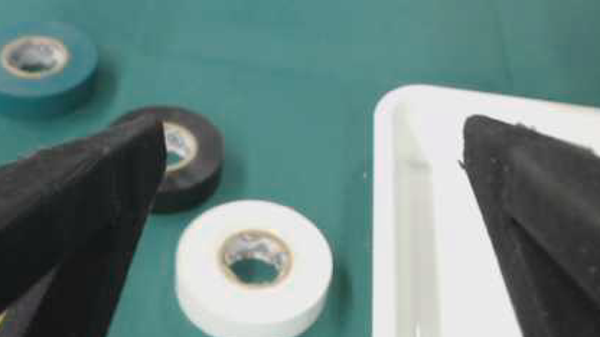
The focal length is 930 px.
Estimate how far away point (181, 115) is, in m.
0.520
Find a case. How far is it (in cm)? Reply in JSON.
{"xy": [387, 177], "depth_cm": 47.9}
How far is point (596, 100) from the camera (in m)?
0.624
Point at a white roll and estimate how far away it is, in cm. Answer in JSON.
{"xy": [205, 277], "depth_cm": 44.2}
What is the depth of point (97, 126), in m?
0.534
